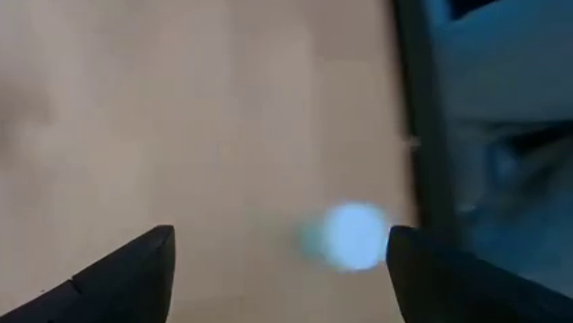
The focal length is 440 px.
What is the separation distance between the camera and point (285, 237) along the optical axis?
0.760ft

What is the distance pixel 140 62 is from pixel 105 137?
45mm

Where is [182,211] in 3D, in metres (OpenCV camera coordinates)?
(-0.055, 0.026, 0.222)

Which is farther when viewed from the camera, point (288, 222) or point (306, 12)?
point (306, 12)

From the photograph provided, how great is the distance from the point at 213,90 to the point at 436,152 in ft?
0.428

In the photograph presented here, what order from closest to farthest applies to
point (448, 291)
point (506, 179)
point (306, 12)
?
point (448, 291)
point (306, 12)
point (506, 179)

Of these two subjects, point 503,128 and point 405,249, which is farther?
point 503,128

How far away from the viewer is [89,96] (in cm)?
22.2

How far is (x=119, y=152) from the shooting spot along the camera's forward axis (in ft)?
0.722

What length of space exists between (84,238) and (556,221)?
0.516m

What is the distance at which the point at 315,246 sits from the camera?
0.232 meters

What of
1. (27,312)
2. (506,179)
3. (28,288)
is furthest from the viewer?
(506,179)

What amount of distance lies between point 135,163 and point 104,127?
0.025 meters

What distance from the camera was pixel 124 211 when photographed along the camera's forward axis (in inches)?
8.48

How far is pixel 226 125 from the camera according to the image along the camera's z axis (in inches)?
9.26

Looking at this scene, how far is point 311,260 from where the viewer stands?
23.2 cm

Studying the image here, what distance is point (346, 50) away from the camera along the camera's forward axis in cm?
25.9

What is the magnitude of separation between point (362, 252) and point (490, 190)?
1.706ft

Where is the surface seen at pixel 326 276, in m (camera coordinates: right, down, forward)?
(0.020, 0.061, 0.233)

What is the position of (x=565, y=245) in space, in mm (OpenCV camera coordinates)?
(308, 94, 512)

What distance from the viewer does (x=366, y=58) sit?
0.261 meters

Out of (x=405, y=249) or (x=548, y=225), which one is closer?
(x=405, y=249)

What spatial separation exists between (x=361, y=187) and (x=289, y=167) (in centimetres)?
4.2
